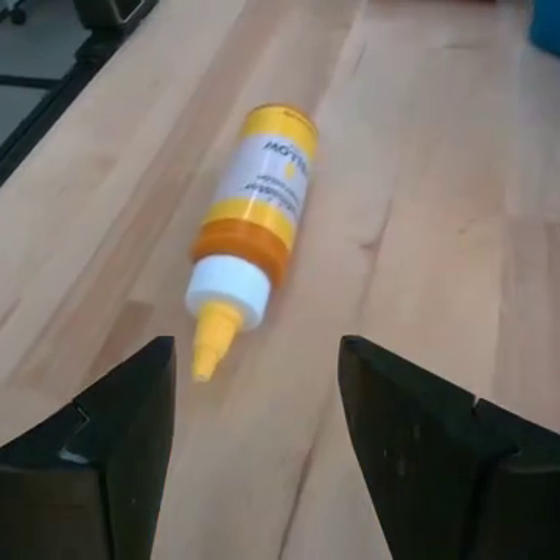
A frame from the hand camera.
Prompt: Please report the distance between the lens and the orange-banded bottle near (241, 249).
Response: Roughly 17.0 centimetres.

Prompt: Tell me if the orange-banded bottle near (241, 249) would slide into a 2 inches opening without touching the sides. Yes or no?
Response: yes

